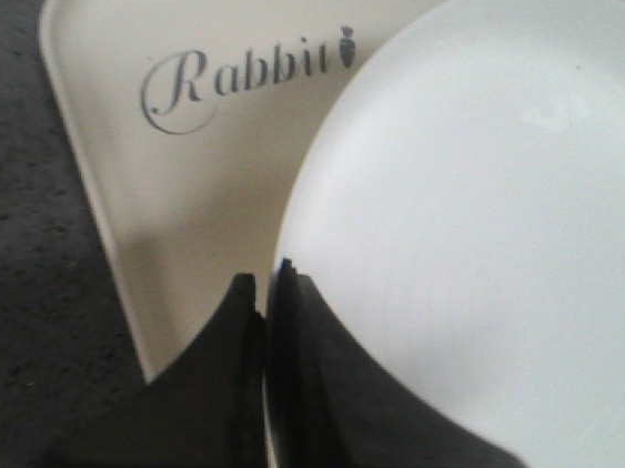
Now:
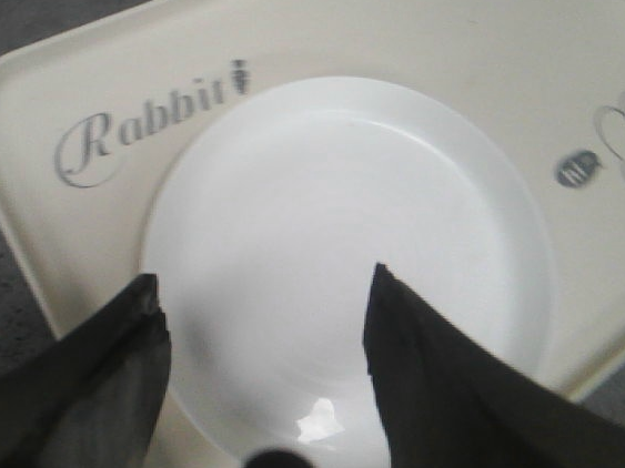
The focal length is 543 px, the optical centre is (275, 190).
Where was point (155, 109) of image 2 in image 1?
[256, 61]
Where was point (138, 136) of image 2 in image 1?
[234, 88]
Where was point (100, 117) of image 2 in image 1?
[195, 55]
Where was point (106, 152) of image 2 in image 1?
[198, 97]
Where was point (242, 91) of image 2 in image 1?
[348, 64]
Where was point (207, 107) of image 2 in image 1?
[309, 72]
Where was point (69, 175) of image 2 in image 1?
[155, 115]
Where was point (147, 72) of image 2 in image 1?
[253, 17]
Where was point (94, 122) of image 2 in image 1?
[188, 60]
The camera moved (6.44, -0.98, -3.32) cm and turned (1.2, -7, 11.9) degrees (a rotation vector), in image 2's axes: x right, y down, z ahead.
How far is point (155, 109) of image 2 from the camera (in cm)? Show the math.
In image 1: (256, 61)
Lens distortion: small
Corrected for the turn = (256, 61) rotated by (-1.2, 7, -11.9) degrees = (297, 73)
Parallax in x = 297 - 155 = 142 px
Pixels from centre = 297 - 275 = 22 px
Depth = (focal length * move right - pixels from centre * move ahead) / parallax = (543 * 6.44 - 22 * (-3.32)) / 142 = (3496.92 - (-73.04)) / 142 = 3569.96 / 142 = 25.1 cm
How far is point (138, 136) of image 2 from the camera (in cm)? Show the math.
In image 1: (234, 88)
Lens distortion: small
Corrected for the turn = (234, 88) rotated by (-1.2, 7, -11.9) degrees = (281, 104)
Parallax in x = 281 - 138 = 143 px
Pixels from centre = 281 - 275 = 6 px
Depth = (focal length * move right - pixels from centre * move ahead) / parallax = (543 * 6.44 - 6 * (-3.32)) / 143 = (3496.92 - (-19.92)) / 143 = 3516.84 / 143 = 24.6 cm
